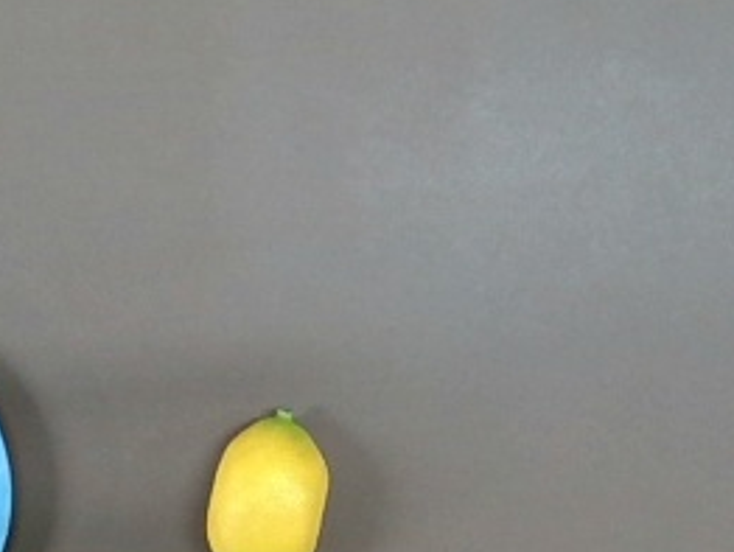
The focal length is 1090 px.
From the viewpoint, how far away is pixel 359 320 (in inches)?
23.54

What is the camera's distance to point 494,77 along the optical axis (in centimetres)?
59.5

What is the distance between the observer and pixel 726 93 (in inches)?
23.31

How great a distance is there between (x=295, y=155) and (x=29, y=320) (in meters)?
0.175

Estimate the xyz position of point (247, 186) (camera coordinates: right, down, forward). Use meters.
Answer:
(-0.065, -0.048, 0.599)

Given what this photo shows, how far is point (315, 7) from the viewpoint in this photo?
597mm

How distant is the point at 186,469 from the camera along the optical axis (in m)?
0.600

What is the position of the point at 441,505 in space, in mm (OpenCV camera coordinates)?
(41, 129, 597)

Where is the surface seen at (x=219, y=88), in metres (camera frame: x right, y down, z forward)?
(-0.080, -0.101, 0.598)

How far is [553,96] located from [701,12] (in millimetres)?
90

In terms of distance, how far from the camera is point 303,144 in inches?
23.53

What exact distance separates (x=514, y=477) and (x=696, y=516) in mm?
103

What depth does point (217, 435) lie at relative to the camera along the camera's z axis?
0.600 meters

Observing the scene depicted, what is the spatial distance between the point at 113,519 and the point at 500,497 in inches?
8.56

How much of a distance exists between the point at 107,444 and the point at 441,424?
18.7 cm

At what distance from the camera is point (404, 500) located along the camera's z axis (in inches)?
23.54

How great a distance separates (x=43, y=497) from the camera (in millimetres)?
601

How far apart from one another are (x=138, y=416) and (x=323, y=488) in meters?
0.119
